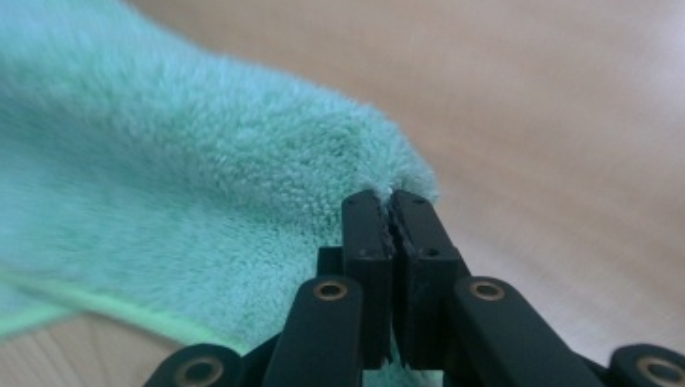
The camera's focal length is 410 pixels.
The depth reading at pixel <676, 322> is 4.6 in.
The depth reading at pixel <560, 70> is 6.9 in.
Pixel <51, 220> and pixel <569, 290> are 7.2 in apart.
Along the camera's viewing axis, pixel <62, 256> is 5.6 in out.
